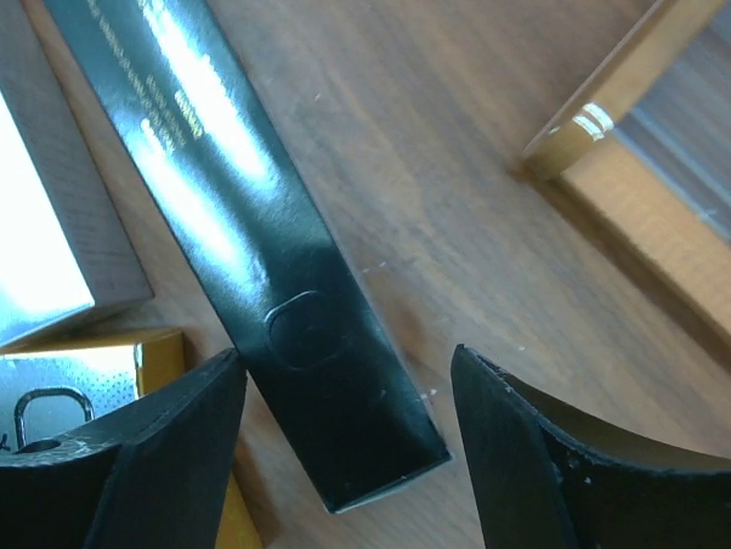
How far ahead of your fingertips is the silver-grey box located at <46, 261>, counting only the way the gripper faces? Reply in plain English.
13 millimetres or so.
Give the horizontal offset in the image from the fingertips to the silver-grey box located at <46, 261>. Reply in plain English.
About 87 millimetres to the left.
